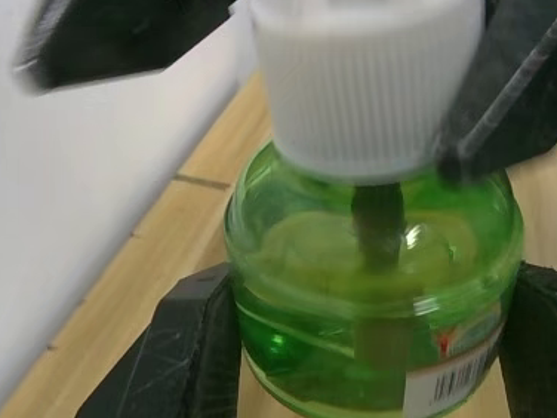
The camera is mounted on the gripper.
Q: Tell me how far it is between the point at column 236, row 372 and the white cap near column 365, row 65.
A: Estimated: 4.8 centimeters.
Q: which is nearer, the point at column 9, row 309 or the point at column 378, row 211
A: It's the point at column 378, row 211.
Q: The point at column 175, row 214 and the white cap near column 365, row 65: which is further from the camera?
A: The point at column 175, row 214.
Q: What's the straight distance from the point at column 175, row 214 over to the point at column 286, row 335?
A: About 33.9 centimeters, straight-line.
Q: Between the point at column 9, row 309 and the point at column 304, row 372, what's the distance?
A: It comes to 25.1 centimeters.
